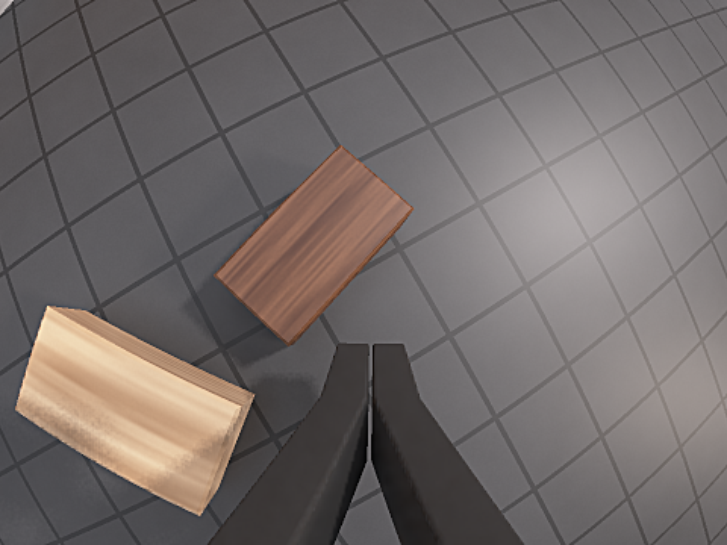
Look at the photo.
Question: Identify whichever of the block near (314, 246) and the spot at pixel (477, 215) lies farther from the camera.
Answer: spot at pixel (477, 215)

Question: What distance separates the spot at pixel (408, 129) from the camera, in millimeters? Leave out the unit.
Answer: 167

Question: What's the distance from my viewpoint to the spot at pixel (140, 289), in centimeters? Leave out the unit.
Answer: 14.9

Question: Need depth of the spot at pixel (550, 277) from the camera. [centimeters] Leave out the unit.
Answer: 16.4

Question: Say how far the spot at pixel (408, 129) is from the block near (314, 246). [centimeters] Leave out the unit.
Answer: 6.8

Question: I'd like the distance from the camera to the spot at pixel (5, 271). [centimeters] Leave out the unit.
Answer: 14.4

